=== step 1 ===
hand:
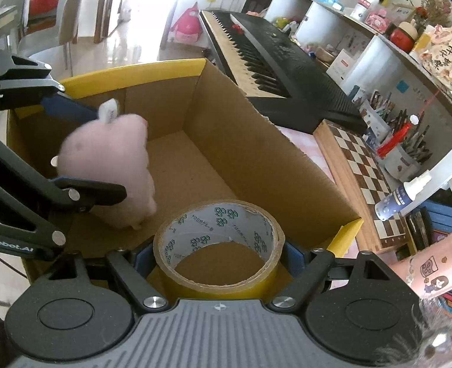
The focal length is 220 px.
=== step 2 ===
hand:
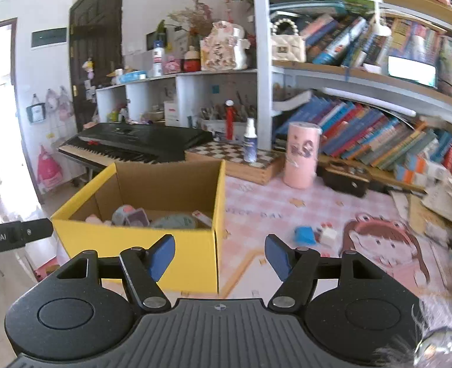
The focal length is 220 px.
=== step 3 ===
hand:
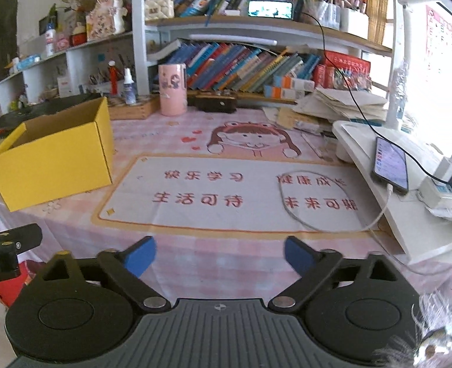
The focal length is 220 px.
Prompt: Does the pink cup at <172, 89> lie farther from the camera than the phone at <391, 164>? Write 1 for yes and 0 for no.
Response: 1

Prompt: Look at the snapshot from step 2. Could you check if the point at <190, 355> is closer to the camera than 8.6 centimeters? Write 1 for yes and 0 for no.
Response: 1

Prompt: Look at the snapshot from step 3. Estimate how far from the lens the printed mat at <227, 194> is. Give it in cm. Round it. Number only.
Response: 34

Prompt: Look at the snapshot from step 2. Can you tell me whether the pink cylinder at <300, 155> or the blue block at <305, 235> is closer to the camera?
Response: blue block

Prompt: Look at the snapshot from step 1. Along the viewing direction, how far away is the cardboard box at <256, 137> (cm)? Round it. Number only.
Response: 21

